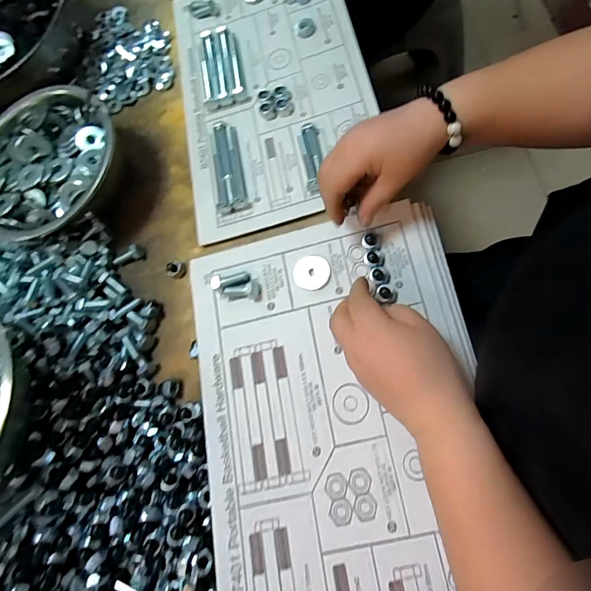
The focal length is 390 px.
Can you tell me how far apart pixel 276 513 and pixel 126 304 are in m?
0.249

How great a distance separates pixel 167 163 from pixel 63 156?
107 mm

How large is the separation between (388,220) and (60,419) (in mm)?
338

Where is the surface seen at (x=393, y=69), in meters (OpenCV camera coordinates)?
(0.314, -0.729, 1.147)

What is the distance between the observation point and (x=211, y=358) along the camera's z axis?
37.8 cm

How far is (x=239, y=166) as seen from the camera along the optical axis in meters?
0.433

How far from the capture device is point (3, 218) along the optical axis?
433 millimetres

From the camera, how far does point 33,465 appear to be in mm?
360

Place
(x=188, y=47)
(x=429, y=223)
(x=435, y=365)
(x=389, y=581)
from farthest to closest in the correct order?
(x=188, y=47) > (x=429, y=223) > (x=389, y=581) > (x=435, y=365)

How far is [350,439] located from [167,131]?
407mm

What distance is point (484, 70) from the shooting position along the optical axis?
27.7 centimetres

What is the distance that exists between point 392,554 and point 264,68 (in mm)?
508

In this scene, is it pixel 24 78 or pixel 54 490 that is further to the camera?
pixel 24 78

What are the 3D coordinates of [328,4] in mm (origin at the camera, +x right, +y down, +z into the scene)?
(42, -371, 453)

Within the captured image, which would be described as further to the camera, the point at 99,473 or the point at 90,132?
the point at 90,132

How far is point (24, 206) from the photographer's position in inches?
17.24

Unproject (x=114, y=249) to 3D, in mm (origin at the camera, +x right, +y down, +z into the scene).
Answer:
(-199, -56, 457)

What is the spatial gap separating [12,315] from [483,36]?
1.527 metres

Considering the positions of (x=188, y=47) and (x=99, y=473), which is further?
(x=188, y=47)

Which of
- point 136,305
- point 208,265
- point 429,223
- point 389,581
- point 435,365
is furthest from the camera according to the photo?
point 136,305

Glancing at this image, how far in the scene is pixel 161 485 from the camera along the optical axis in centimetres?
36.9

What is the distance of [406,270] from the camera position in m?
0.341

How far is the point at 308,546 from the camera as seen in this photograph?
32.3 centimetres
